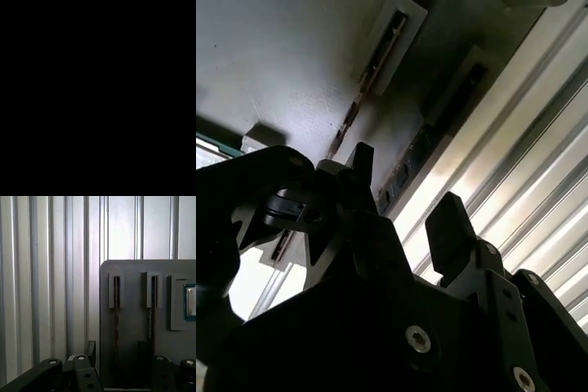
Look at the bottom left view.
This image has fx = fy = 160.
(1) The point at (x=24, y=385) and the ram stick at (x=116, y=319): which one is nearer to the camera?
Solution: The point at (x=24, y=385)
(2) What is the depth separation between the point at (x=63, y=383) and the point at (x=133, y=349), the farther of the two? Spell it out.
Solution: Eight centimetres
(3) What depth would a depth sensor at the camera report for the grey tray at (x=134, y=274)? Spell it out.
Solution: Seventeen centimetres
(4) Tell me the distance between the ram stick at (x=116, y=319) and the grey tray at (x=134, y=274). Spell it out.
Solution: Five centimetres
(5) Work out how far the point at (x=148, y=287) is from the camera's viewpoint. Spell it out.
Solution: Fifteen centimetres
(6) From where this photo was taken, how far away is the point at (x=88, y=314)? Spell it out.
Solution: Eighteen centimetres
(7) Compute the depth of the point at (x=151, y=385) in camera coordinates. Spell it out.
Solution: Eight centimetres
